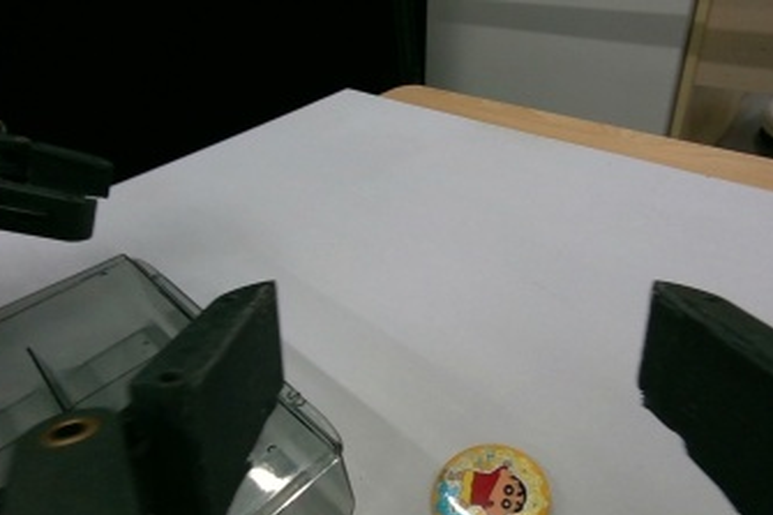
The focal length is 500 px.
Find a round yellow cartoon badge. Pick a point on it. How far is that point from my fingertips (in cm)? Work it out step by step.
Where the fingertips would meet: pixel (456, 306), depth: about 11.2 cm
Round yellow cartoon badge: pixel (490, 495), depth: about 18.6 cm
Forward = object depth - fingertip depth = 18.6 - 11.2 = 7.4 cm
Right of the fingertips: about 1.8 cm
Down from the fingertips: about 7.5 cm
Distance = sqrt(forward^2 + right^2 + down^2) = sqrt(7.4^2 + 1.8^2 + 7.5^2) = 10.7 cm
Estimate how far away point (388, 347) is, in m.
0.259
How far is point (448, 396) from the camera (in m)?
0.232
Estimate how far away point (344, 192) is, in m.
0.395
